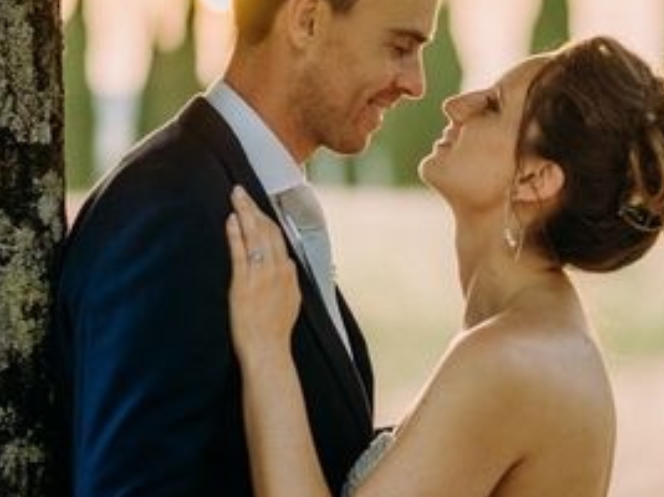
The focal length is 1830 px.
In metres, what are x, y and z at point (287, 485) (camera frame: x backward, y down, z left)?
(-3.18, 0.41, 0.08)

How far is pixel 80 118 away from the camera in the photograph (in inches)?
2224

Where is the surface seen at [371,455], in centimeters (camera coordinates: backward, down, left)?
(-360, 40, -8)

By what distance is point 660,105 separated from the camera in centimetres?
381

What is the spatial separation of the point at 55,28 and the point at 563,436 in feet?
4.12

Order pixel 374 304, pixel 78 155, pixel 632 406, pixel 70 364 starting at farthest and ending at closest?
pixel 78 155 > pixel 374 304 > pixel 632 406 > pixel 70 364

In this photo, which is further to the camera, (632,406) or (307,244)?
(632,406)

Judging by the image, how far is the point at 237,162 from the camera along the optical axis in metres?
3.42

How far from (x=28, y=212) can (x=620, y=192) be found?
4.02 ft

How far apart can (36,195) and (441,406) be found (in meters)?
0.85

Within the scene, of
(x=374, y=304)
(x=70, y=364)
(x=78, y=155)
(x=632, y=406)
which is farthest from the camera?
(x=78, y=155)

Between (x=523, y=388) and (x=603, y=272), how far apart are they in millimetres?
554

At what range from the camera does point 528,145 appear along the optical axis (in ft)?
12.7

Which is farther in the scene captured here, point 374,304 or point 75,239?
point 374,304

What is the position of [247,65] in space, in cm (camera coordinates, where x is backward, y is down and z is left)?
(-365, -36, 17)

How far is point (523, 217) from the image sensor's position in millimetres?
3873

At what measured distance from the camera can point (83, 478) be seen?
10.1ft

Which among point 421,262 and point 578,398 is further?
point 421,262

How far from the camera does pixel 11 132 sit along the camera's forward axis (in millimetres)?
3380

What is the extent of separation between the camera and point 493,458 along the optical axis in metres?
3.49

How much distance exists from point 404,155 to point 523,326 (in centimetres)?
5539

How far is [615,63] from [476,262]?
53 centimetres

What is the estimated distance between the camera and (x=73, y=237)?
339 cm
